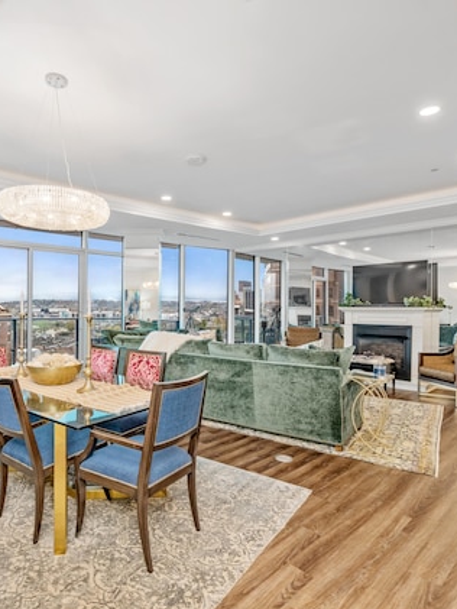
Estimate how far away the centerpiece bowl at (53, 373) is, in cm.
280.7
